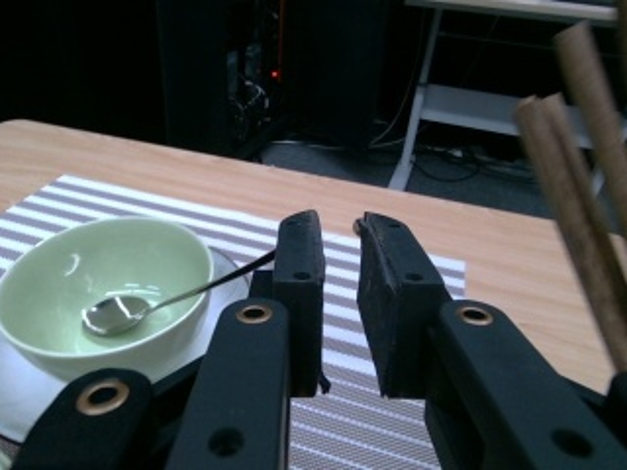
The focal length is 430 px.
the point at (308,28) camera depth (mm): 1779
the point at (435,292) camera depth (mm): 76
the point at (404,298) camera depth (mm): 76
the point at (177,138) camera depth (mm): 1565
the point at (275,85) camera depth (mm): 1950
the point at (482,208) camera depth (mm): 476
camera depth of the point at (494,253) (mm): 410
